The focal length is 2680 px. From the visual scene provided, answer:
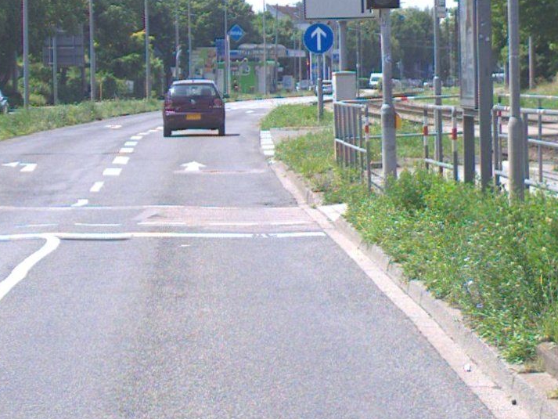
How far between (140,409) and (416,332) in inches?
149

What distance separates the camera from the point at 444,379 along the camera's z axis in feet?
44.1

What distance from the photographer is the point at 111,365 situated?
1386cm

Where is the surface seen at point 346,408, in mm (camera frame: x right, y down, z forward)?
(304, 891, 12160)

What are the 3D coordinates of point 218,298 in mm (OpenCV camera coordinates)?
(-402, 597, 18028)

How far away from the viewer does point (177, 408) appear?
1208 centimetres

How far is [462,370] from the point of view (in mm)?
13594

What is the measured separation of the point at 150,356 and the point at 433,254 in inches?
214

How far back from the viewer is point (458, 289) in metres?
16.8

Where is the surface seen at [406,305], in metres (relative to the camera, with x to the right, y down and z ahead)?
(0.82, 0.61, 17.29)

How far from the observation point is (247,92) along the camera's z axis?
226 feet

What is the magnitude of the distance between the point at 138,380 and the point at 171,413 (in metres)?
1.13

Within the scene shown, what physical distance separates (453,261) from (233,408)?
5.95 metres

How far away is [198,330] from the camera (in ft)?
51.7

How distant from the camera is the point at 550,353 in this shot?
12.8 meters

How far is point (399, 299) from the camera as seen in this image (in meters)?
17.8

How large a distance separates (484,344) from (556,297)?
4.24 feet

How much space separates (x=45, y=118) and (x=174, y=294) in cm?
5932
